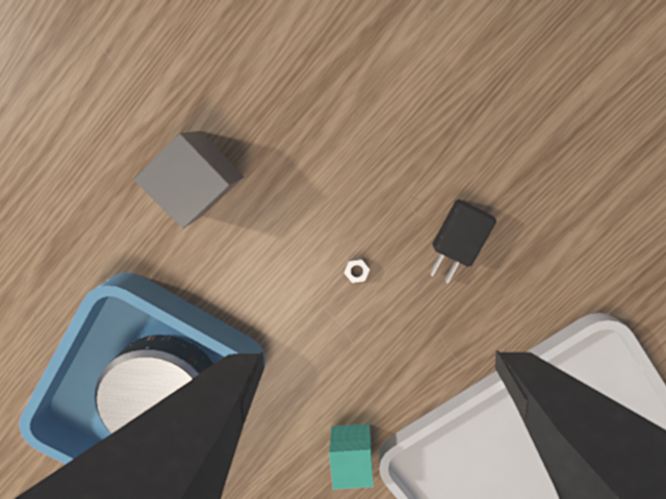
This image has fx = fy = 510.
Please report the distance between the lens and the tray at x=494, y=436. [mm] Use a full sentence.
Measured from the camera, the tray at x=494, y=436 is 415 millimeters away.

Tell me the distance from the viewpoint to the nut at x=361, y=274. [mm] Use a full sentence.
In camera coordinates, the nut at x=361, y=274 has a depth of 382 millimeters.

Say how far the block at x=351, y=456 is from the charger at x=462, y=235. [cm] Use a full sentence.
The distance from the block at x=351, y=456 to the charger at x=462, y=235 is 18.8 centimeters.

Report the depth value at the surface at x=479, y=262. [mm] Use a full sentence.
The camera is separated from the surface at x=479, y=262 by 381 millimeters.

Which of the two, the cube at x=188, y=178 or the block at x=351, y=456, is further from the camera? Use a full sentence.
Of the cube at x=188, y=178 and the block at x=351, y=456, the one farther from the camera is the block.

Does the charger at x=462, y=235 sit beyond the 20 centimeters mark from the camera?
yep

